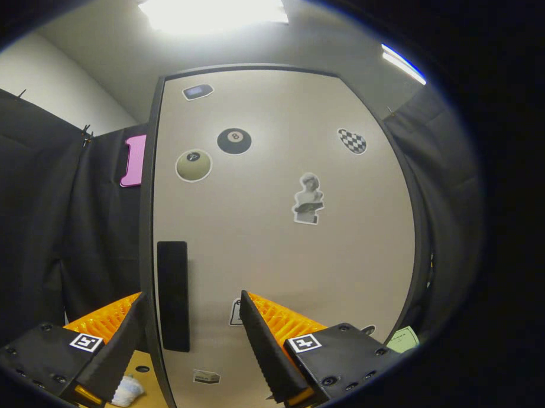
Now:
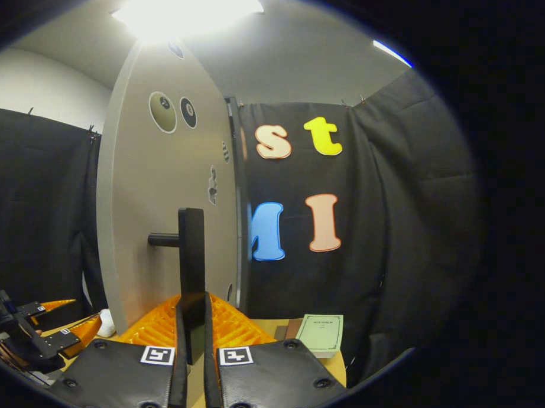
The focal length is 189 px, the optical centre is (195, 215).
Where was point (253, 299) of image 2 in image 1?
hidden
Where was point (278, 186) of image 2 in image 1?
hidden
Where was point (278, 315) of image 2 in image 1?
hidden
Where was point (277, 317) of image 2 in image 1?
hidden
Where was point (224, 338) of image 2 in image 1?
on the gripper
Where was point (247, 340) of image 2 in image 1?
on the gripper
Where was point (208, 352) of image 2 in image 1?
on the gripper
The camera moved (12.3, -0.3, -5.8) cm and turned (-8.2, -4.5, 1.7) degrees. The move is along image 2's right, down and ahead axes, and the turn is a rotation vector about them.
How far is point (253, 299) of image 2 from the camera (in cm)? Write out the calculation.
Same point in image 1: hidden, so can't triangulate
Depth by eye ≈ 80.9 cm
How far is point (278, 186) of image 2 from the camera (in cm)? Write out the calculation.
Same point in image 1: hidden, so can't triangulate
Depth by eye ≈ 83.9 cm
